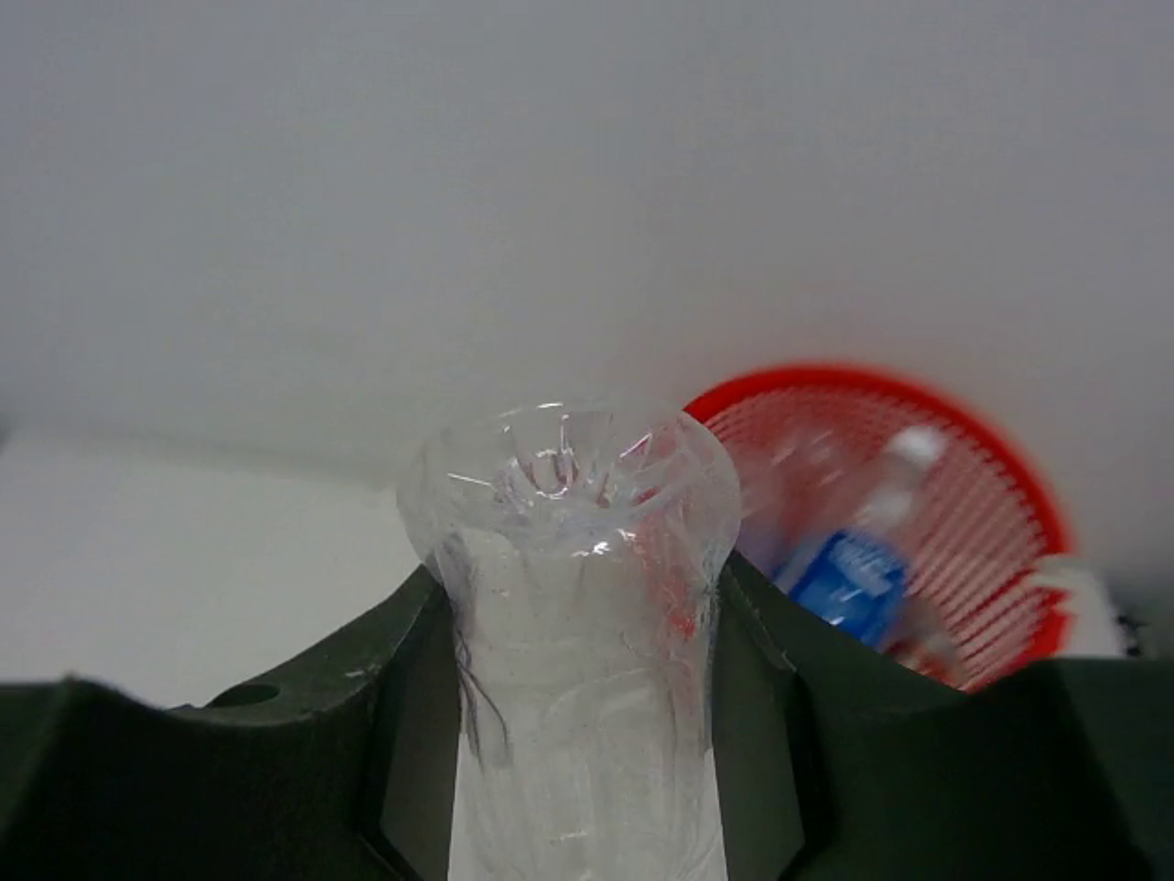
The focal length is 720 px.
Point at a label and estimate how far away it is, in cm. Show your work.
Location: (853, 582)
Edge pixels: (815, 556), (898, 607)
Size in pixels = √((898 − 815)² + (607 − 556)²) = 97 px
Physical size ≈ 5.4 cm
Distance from the camera = focal length × physical size ÷ size in pixels = 720 × 5.4 ÷ 97 = 40.1 cm
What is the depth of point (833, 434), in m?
0.513
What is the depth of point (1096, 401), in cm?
49.2
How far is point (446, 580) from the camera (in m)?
0.120
